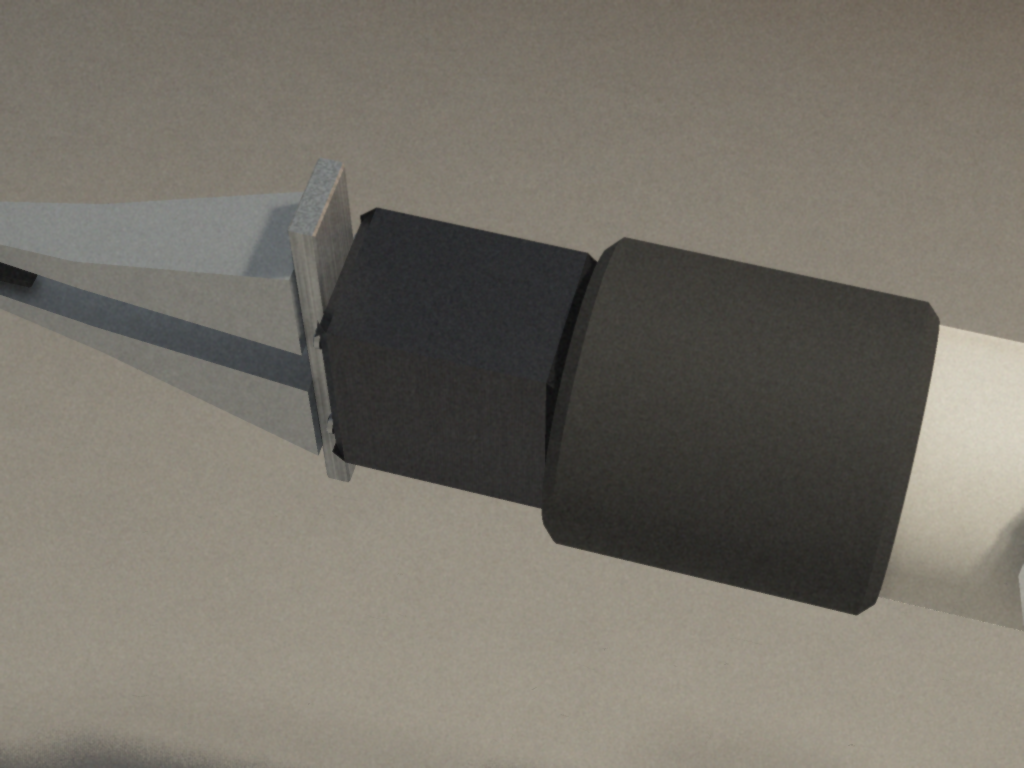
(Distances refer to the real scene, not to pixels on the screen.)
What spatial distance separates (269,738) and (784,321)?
36.0 centimetres

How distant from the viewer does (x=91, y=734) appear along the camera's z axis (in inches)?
27.61

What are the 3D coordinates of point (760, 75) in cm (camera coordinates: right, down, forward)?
(25.8, -32.0, 204.9)

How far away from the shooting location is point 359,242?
42.7cm

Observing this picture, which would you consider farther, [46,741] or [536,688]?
[536,688]

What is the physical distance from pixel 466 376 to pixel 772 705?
36.7 cm

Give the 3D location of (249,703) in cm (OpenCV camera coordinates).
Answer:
(-9.7, 11.8, 72.7)

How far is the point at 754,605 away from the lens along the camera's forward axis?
82.4 cm

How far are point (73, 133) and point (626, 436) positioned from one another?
133.5 centimetres

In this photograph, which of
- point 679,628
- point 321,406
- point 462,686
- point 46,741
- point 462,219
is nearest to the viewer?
point 321,406

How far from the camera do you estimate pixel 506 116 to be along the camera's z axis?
179.4 cm

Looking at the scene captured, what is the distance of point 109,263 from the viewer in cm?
42.9

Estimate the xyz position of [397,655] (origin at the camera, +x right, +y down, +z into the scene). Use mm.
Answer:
(-45, 106, 768)

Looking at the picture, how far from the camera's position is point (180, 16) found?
7.494ft

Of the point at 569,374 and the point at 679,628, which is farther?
the point at 679,628

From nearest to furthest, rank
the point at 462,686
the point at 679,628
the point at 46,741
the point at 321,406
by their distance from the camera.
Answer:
the point at 321,406 → the point at 46,741 → the point at 462,686 → the point at 679,628

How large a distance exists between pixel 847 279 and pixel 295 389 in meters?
0.910

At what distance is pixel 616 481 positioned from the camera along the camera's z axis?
0.403 m

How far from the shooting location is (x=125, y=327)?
17.87 inches

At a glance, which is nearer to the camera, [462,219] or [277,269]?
[277,269]

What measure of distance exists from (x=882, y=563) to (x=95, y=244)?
0.183 m

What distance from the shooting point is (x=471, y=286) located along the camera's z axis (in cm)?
41.9
